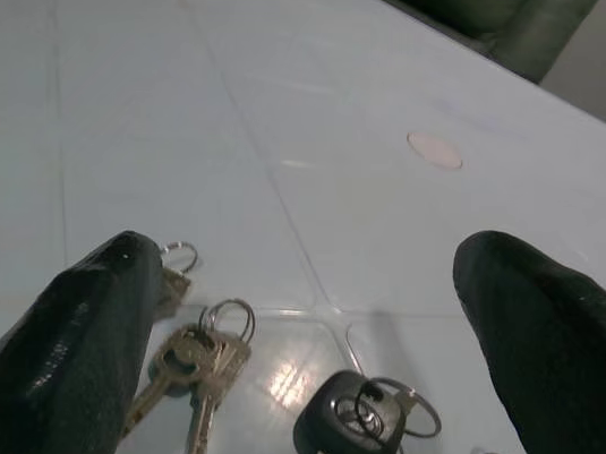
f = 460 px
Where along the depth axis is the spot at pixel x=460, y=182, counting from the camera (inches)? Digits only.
13.2
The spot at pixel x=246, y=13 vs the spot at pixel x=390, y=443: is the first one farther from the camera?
yes
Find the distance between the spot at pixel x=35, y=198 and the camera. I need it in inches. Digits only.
7.4
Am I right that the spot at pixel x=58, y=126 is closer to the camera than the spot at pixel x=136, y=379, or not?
no
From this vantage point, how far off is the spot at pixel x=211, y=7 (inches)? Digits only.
16.5
